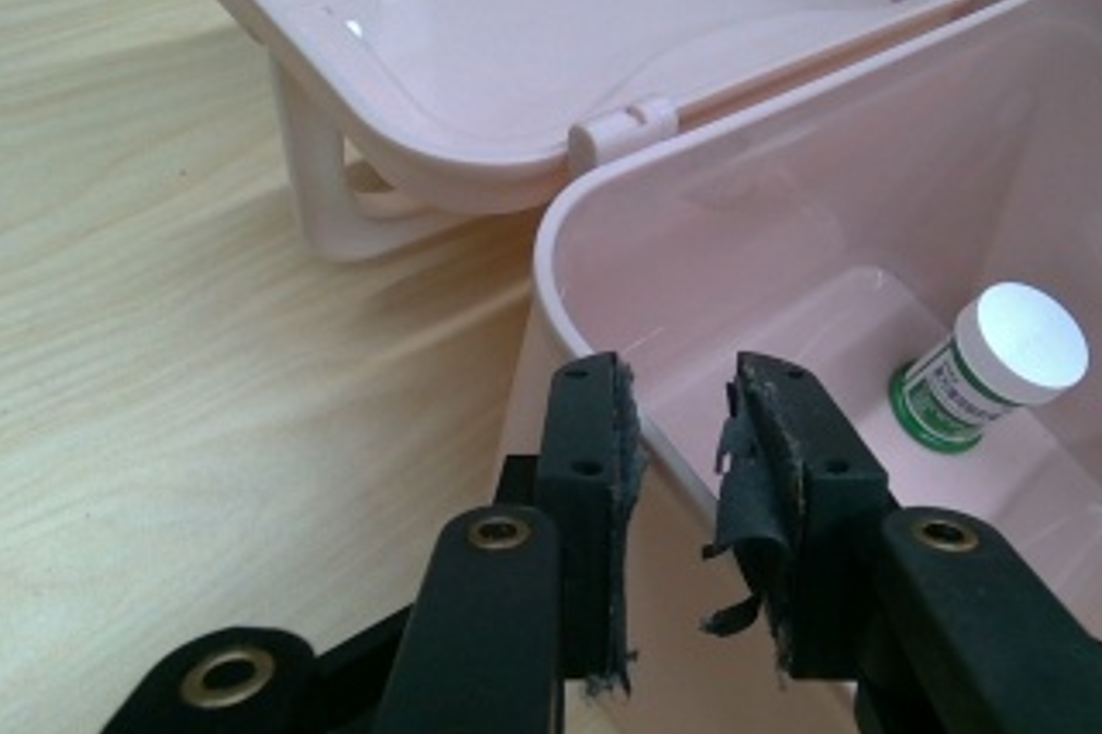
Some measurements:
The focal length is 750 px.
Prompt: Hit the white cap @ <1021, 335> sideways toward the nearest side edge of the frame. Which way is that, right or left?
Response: right

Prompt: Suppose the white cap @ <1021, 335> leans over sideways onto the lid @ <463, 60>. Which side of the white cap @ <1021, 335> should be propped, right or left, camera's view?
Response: left

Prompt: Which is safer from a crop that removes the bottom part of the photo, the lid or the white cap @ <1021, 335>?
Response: the lid

